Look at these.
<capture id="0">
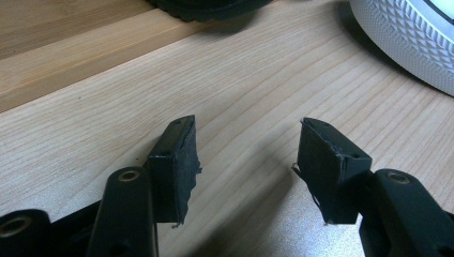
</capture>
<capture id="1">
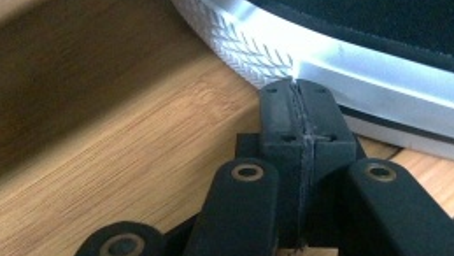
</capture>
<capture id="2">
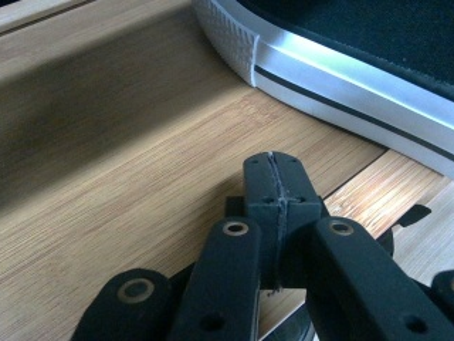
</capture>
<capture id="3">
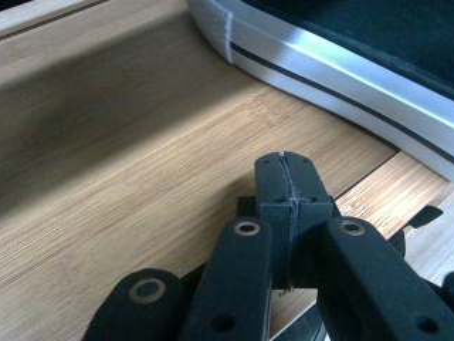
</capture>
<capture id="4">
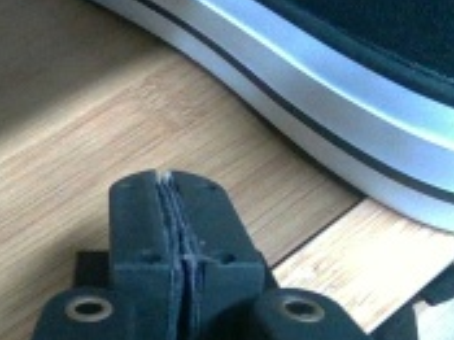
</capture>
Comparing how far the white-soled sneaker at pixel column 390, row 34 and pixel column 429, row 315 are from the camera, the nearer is the white-soled sneaker at pixel column 390, row 34.
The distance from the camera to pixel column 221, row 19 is 13.4 cm.
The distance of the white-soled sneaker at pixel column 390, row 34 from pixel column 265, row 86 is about 3.0 cm.
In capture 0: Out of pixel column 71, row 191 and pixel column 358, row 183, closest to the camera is pixel column 358, row 183.
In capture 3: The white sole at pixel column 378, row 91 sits 10.8 cm from the camera.
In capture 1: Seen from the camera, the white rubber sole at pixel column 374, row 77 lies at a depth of 9.5 cm.
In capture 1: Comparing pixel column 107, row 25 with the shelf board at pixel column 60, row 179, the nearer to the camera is the shelf board at pixel column 60, row 179.
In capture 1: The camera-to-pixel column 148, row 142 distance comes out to 12.6 cm.
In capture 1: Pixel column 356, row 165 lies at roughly 7.3 cm from the camera.
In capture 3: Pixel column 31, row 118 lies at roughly 14.8 cm from the camera.
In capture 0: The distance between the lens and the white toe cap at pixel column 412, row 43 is 13.4 cm.
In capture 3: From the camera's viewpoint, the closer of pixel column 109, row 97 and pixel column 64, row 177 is pixel column 64, row 177.
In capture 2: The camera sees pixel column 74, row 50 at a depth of 16.9 cm.
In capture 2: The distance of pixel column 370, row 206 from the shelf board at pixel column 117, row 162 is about 9.9 cm.
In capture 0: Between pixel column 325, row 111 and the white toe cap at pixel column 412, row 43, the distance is 6.4 cm.
